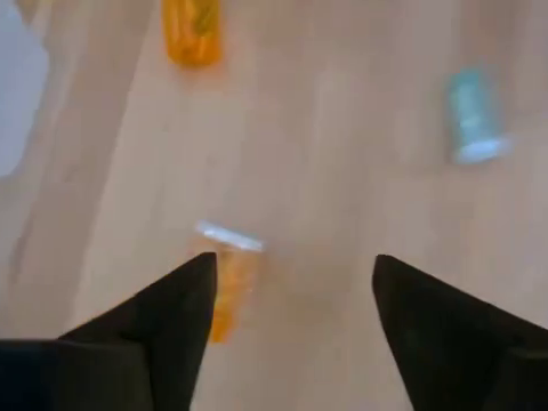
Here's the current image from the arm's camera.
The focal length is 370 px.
The forward distance from the fingertips along the tool axis to the orange bottle at (192, 27) is 7.6 in.
To aim the arm at the orange bottle at (192, 27), jog it 2.4 in to the left and 3.4 in up.
